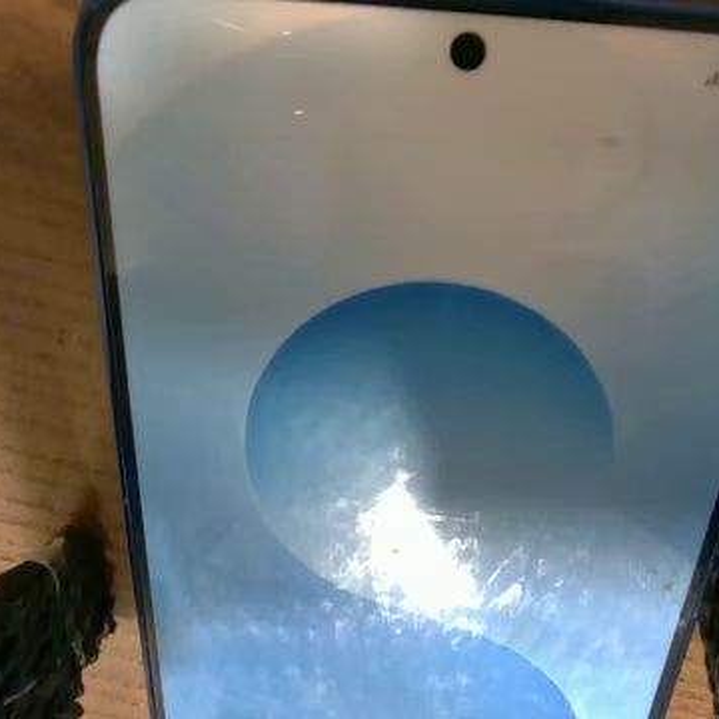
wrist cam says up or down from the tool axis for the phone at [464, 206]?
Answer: Nudge it up.
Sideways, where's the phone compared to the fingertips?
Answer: Probably 6 mm to the right.
